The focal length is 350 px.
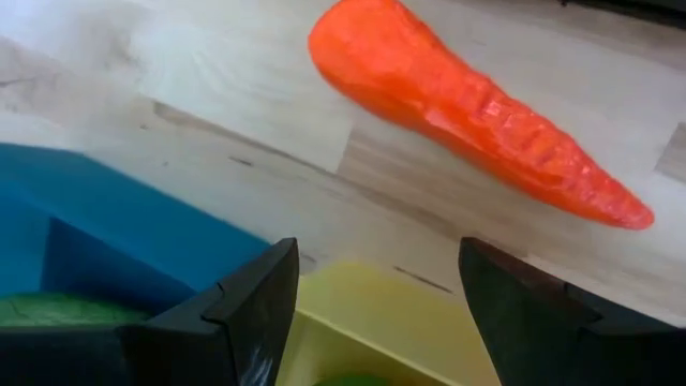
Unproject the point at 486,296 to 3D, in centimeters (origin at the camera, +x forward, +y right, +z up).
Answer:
(8.9, 3.6, -2.6)

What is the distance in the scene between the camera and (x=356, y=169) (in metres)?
0.164

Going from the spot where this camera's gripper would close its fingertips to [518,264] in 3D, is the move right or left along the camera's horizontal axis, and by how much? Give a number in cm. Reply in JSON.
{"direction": "right", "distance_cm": 3.2}

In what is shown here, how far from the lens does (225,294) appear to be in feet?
0.227

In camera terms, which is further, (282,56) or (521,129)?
(282,56)

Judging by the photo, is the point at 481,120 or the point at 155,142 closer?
the point at 481,120

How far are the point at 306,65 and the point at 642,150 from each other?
0.469 feet

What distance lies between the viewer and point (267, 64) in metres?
0.170

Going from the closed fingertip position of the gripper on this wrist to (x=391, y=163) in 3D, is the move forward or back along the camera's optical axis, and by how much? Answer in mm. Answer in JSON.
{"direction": "forward", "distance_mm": 50}

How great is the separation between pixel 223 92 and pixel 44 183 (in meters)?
0.088

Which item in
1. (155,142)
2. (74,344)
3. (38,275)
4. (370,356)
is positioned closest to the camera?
(74,344)

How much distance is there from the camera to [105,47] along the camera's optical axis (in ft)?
0.647

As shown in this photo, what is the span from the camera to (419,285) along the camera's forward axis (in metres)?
0.163

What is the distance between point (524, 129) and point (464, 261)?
0.179 feet

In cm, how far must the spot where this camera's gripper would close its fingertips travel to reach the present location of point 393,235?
5.5

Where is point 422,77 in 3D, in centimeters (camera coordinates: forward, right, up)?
(12.3, 2.8, 4.1)

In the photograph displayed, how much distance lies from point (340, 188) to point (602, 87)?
0.373 feet

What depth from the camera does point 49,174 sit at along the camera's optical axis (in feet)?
0.524

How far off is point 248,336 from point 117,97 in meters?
0.193

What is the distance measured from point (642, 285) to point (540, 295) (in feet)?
0.347

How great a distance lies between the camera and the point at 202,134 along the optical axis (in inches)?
7.32

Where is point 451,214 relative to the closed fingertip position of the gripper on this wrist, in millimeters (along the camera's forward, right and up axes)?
(45, 37, 10)

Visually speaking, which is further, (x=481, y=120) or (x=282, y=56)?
(x=282, y=56)

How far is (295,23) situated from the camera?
0.163 meters

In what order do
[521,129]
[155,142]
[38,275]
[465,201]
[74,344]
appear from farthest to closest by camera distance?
[38,275] → [155,142] → [465,201] → [521,129] → [74,344]

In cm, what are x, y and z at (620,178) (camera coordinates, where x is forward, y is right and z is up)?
(13.4, 10.7, 0.6)

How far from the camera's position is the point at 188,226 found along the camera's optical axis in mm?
165
